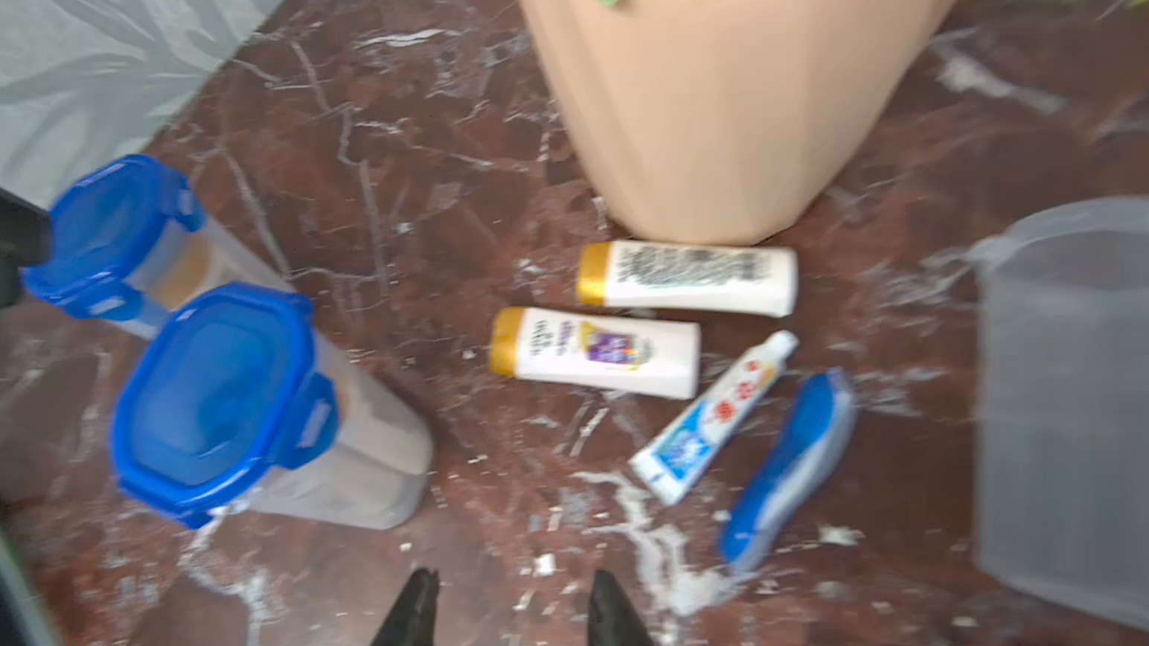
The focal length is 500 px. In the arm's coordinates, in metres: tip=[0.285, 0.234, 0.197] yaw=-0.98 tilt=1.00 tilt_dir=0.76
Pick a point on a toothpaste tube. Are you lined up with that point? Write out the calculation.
Toothpaste tube: pixel (670, 464)
Going straight down, the gripper lands at: (607, 604)
Gap right in the image ≈ 0.040 m
Gap up in the image ≈ 0.061 m
Image right, in the arm's axes = (cos(yaw), sin(yaw)) = (cos(-0.98), sin(-0.98)) = (0.557, -0.830)
Image up, in the arm's axes = (-sin(yaw), cos(yaw)) = (0.830, 0.557)
Move = gap right × image right + gap up × image up = 0.040 × (0.557, -0.830) + 0.061 × (0.830, 0.557) = (0.073, 0.001) m
Goal = tip + move = (0.285, 0.234) + (0.073, 0.001) = (0.358, 0.235) m
Distance to move = √(0.073² + 0.001²) = 0.073 m
Lined up (within 0.02 m)? 0.073 ≥ 0.02, so no
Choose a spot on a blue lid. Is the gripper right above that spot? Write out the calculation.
Blue lid: pixel (228, 402)
Going straight down, the gripper lands at: (607, 604)
Gap right in the image ≈ -0.121 m
Gap up in the image ≈ 0.060 m
Image right, in the arm's axes = (cos(yaw), sin(yaw)) = (cos(-0.98), sin(-0.98)) = (0.557, -0.830)
Image up, in the arm's axes = (-sin(yaw), cos(yaw)) = (0.830, 0.557)
Move = gap right × image right + gap up × image up = -0.121 × (0.557, -0.830) + 0.060 × (0.830, 0.557) = (-0.018, 0.134) m
Goal = tip + move = (0.285, 0.234) + (-0.018, 0.134) = (0.267, 0.368) m
Distance to move = √((-0.018)² + 0.134²) = 0.135 m
Lined up (within 0.02 m)? 0.135 ≥ 0.02, so no
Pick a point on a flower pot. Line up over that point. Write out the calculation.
Flower pot: pixel (725, 88)
Going straight down, the gripper lands at: (607, 604)
Gap right in the image ≈ 0.074 m
Gap up in the image ≈ 0.159 m
Image right, in the arm's axes = (cos(yaw), sin(yaw)) = (cos(-0.98), sin(-0.98)) = (0.557, -0.830)
Image up, in the arm's axes = (-sin(yaw), cos(yaw)) = (0.830, 0.557)
Move = gap right × image right + gap up × image up = 0.074 × (0.557, -0.830) + 0.159 × (0.830, 0.557) = (0.173, 0.027) m
Goal = tip + move = (0.285, 0.234) + (0.173, 0.027) = (0.458, 0.261) m
Distance to move = √(0.173² + 0.027²) = 0.175 m
Lined up before moving (within 0.02 m)? 0.175 ≥ 0.02, so no
